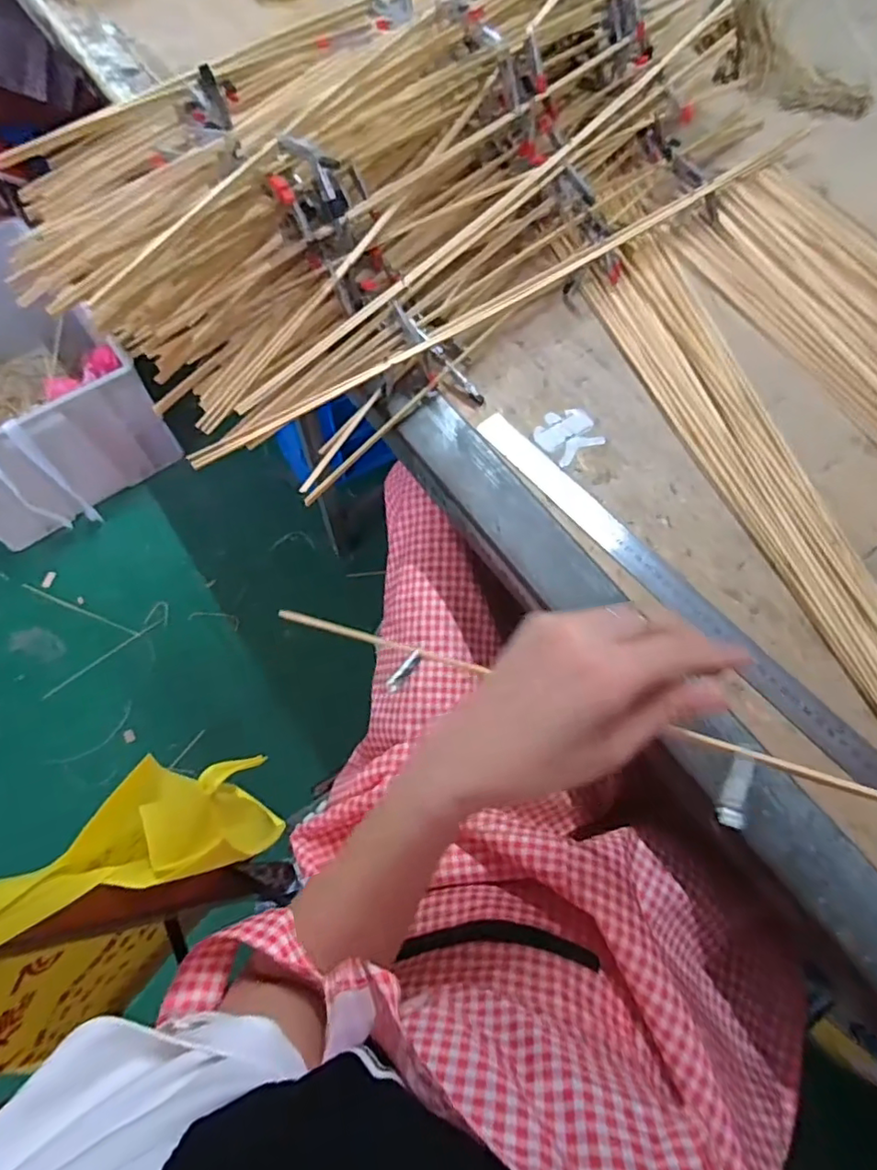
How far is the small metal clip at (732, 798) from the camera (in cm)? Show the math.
Opposite edges: (740, 757), (728, 829)
Real span ≈ 3.7 cm
Span in pixels = sqrt((740 - 728)^2 + (829 - 757)^2) = 73 px
Focal length ≈ 570 px
Depth = focal length * real span / span in pixels = 570 * 3.7 / 73 = 28.9 cm
